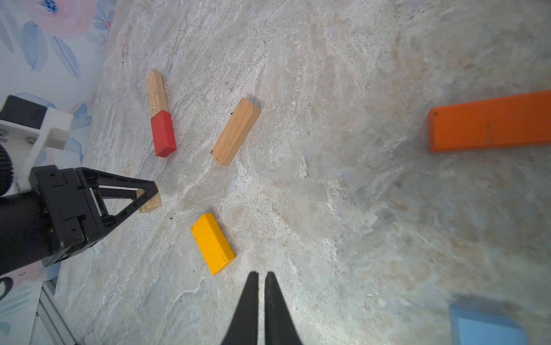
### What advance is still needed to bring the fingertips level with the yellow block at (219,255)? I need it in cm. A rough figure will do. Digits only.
9

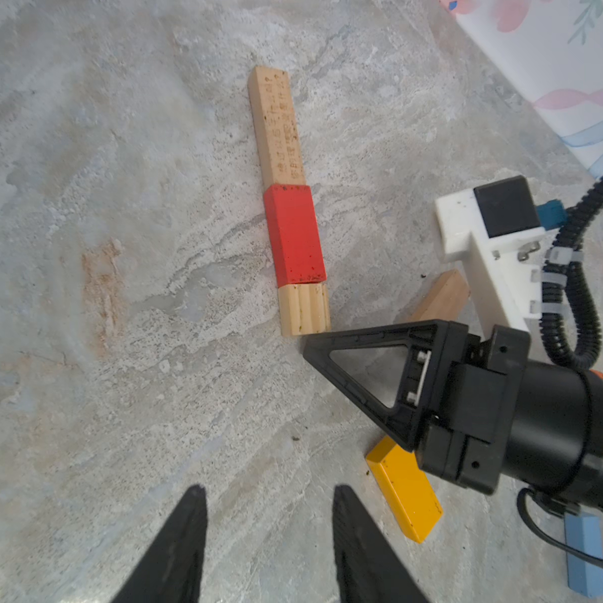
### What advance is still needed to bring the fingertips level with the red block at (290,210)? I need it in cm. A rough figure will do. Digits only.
15

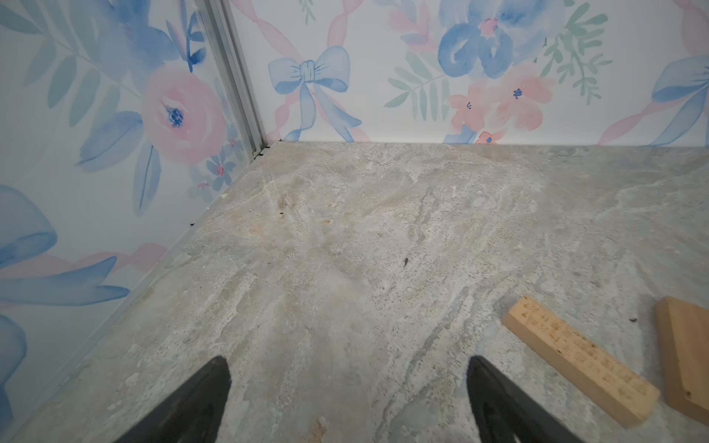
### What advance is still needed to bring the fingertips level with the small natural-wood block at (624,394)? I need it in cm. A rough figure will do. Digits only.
2

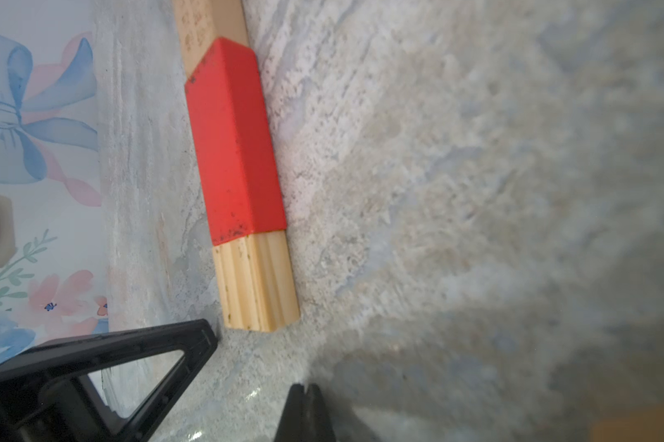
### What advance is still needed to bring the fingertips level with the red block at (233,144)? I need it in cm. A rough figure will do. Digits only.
3

